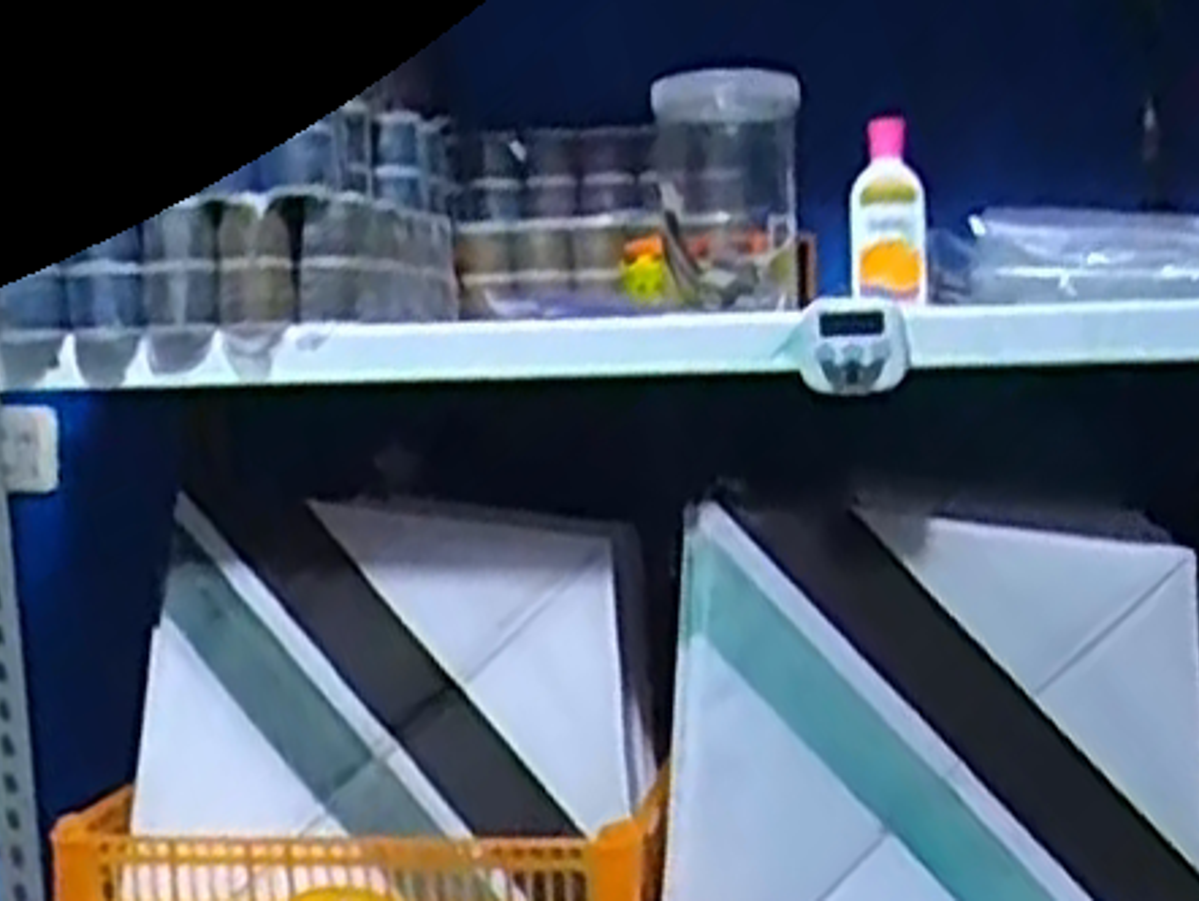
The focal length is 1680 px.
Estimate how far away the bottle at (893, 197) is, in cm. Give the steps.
Edges: (885, 115), (889, 299)
True size ≈ 12.3 cm
Size in pixels = √((889 - 885)² + (299 - 115)²) = 184 px
Depth = focal length · true size / size in pixels = 1680 · 12.3 / 184 = 112.3 cm
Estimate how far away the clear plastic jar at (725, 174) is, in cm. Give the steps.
Edges: (725, 68), (725, 310)
True size ≈ 16.2 cm
Size in pixels = 310 - 68 = 242 px
Depth = focal length · true size / size in pixels = 1680 · 16.2 / 242 = 112.5 cm
